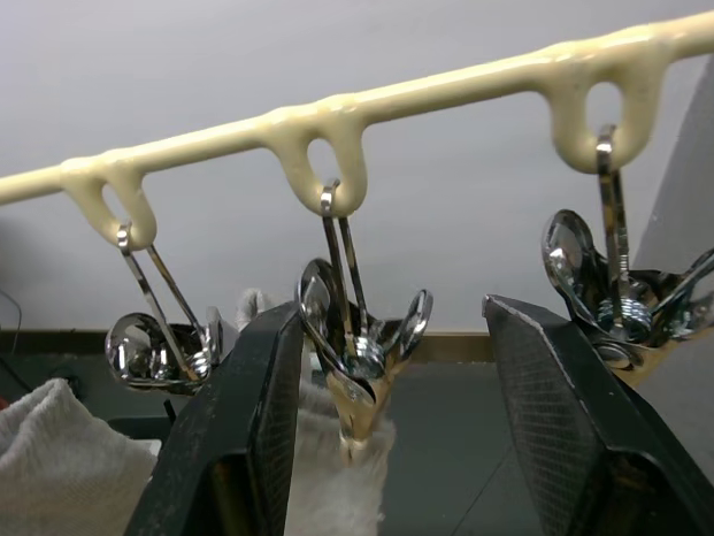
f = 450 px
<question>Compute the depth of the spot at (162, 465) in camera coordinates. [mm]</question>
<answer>~61 mm</answer>
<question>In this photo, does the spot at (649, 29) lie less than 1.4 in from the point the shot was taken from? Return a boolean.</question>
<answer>false</answer>
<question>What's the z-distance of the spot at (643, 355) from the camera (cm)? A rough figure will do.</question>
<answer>~10 cm</answer>
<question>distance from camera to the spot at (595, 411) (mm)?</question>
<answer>~63 mm</answer>
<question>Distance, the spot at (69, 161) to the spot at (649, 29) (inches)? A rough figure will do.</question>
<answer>~5 in</answer>
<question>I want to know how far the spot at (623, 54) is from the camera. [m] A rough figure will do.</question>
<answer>~0.08 m</answer>
